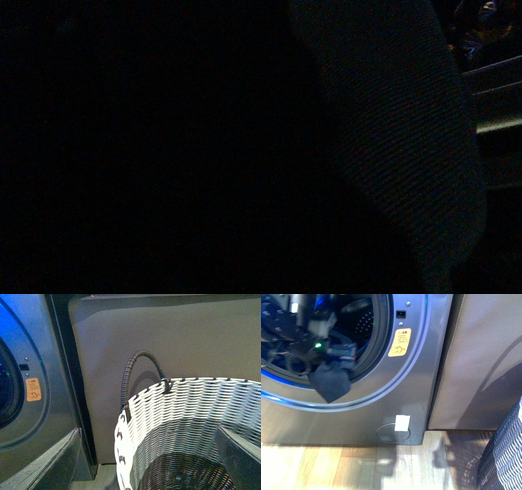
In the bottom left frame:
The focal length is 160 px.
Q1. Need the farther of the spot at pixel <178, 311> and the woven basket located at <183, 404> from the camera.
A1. the woven basket located at <183, 404>

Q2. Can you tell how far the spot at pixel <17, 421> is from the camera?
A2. ~45.2 centimetres

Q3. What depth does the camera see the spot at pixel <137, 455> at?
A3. ~36.9 centimetres

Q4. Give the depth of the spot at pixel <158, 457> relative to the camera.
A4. ~48.6 centimetres

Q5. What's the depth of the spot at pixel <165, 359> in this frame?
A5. ~37.8 centimetres

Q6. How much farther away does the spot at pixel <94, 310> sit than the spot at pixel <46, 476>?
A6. ~26.4 centimetres

